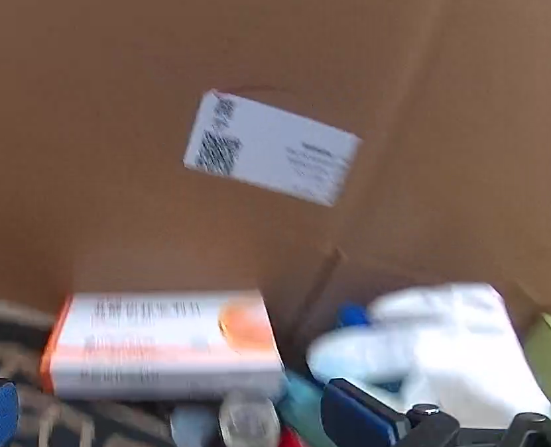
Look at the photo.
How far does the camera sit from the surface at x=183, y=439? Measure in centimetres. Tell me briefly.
23.8cm from the camera.
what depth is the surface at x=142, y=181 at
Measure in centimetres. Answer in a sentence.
It's 23.7cm away.
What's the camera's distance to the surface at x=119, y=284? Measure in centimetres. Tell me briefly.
Approximately 26.0cm.
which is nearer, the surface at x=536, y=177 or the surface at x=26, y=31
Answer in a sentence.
The surface at x=26, y=31 is closest.
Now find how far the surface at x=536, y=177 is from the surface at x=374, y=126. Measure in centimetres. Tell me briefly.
Roughly 12.2cm.
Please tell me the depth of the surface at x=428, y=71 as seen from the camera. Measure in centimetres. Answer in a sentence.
The depth is 23.9cm.
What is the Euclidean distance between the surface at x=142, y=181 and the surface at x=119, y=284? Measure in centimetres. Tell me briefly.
About 6.2cm.
